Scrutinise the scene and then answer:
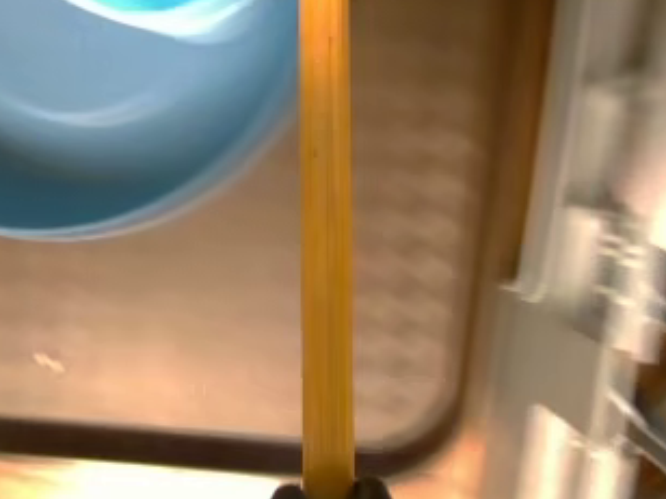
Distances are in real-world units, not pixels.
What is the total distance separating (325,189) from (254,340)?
0.708 feet

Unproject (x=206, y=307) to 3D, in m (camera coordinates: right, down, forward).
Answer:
(-0.054, 0.025, 0.298)

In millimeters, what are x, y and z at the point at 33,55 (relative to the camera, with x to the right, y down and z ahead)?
(-121, -78, 281)

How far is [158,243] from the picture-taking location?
29.3 centimetres

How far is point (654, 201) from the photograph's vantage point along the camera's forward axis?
0.201 m

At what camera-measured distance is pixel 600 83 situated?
236mm

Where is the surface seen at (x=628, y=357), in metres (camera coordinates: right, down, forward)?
(0.086, 0.032, 0.206)

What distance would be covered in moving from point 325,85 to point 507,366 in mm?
221

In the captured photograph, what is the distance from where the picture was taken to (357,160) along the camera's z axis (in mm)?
293

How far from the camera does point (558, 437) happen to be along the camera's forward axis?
248 millimetres

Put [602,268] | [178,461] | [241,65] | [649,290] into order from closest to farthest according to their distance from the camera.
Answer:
[649,290] → [602,268] → [241,65] → [178,461]

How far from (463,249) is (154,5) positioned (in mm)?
159

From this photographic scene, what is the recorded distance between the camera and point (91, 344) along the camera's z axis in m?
0.298

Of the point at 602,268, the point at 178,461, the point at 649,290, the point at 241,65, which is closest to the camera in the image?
the point at 649,290

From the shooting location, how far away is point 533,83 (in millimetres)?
292

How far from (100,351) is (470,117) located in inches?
7.27

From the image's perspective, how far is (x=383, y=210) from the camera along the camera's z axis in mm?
296

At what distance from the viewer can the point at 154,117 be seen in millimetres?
284

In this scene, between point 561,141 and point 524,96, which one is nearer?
point 561,141

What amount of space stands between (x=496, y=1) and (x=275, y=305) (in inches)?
6.02

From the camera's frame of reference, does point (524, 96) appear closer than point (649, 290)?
No

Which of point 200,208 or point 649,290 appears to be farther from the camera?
point 200,208

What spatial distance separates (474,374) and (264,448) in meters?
0.097
